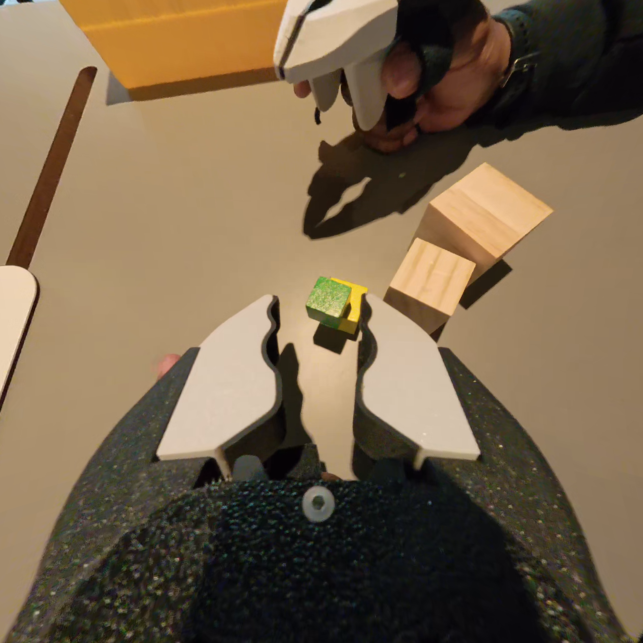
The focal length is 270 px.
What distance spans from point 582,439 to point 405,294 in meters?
0.136

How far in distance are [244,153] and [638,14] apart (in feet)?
1.019

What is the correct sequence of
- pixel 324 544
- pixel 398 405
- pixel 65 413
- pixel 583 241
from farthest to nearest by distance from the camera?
pixel 583 241 → pixel 65 413 → pixel 398 405 → pixel 324 544

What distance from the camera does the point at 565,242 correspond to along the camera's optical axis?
205 millimetres

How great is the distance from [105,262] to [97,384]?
0.319 feet

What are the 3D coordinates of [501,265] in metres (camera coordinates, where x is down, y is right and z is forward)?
(-0.042, 0.134, 0.200)

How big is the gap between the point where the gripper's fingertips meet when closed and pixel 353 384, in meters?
0.063

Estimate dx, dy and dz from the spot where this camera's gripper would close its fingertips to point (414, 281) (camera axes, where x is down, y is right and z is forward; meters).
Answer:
(-0.013, 0.054, 0.012)

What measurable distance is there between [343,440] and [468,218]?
0.150 meters

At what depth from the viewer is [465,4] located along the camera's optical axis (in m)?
0.151

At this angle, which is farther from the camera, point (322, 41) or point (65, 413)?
point (65, 413)

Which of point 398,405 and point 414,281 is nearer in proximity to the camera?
point 398,405

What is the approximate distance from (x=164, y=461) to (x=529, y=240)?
26.1 centimetres

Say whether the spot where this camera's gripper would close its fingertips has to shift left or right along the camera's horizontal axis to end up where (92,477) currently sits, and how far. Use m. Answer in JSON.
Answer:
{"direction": "left", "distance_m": 0.048}

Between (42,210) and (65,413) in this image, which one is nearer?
(65,413)

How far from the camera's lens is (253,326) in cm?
10.4

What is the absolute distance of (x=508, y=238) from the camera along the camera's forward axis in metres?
0.150

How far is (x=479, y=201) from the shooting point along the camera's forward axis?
0.159 meters

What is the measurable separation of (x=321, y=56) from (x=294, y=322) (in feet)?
0.459

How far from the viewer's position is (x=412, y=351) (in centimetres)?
9.3

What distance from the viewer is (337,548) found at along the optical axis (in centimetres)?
4.5

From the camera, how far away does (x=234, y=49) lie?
270 millimetres

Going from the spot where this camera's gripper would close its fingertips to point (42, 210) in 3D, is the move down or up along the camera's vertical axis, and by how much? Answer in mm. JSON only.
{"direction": "up", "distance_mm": 87}

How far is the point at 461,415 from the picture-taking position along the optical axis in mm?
72

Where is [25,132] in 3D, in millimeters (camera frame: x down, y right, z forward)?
(-189, -295, 269)

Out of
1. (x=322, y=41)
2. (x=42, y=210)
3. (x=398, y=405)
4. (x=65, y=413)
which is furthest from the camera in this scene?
(x=42, y=210)

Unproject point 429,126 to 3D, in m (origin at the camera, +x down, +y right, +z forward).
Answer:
(-0.167, 0.092, 0.230)
